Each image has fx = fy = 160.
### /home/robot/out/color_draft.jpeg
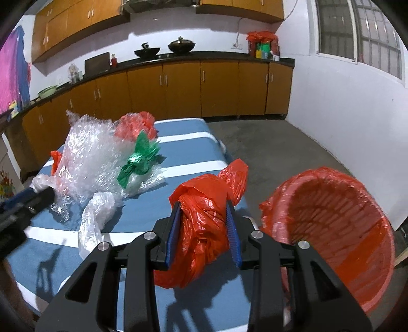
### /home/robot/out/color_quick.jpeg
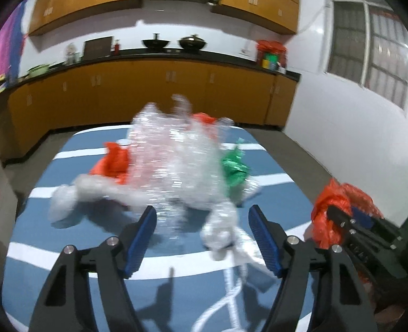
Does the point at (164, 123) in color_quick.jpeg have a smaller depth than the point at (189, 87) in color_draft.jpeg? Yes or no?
Yes
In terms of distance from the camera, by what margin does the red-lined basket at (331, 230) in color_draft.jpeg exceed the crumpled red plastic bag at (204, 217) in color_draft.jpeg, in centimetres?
15.9
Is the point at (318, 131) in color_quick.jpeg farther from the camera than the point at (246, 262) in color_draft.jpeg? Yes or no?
Yes
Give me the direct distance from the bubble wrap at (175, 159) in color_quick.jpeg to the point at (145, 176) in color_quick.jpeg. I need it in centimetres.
4.3
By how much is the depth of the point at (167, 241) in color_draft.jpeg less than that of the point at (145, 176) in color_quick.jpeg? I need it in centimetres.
12.1
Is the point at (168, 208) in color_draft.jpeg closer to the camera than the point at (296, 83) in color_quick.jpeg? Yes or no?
Yes
